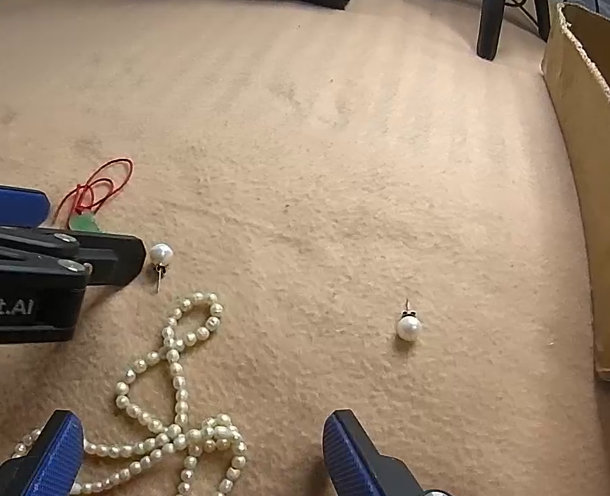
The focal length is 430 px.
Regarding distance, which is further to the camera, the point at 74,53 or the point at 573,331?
the point at 74,53

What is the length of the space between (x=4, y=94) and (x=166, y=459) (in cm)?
28.9

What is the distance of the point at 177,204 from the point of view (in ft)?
0.589

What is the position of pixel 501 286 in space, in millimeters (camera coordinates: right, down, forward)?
(80, 13, 161)

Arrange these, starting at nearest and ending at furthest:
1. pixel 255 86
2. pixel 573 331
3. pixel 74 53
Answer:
pixel 573 331, pixel 255 86, pixel 74 53

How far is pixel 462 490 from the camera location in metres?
0.115

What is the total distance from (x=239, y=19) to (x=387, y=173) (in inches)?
7.78

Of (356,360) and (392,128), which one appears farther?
(392,128)

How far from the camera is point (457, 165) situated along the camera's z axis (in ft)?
0.662

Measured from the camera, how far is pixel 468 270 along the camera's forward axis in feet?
0.539

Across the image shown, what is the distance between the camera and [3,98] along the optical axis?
24.7cm

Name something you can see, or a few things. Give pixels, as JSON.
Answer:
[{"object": "white pearl necklace", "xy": [174, 421]}]

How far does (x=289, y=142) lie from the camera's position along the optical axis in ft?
0.675

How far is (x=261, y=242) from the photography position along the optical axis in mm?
168

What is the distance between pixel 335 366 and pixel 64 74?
27.4 cm

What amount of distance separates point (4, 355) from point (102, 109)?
158 millimetres

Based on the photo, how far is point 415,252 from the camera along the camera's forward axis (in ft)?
0.552

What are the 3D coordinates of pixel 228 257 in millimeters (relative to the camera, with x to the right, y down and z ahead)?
(-29, 4, 163)
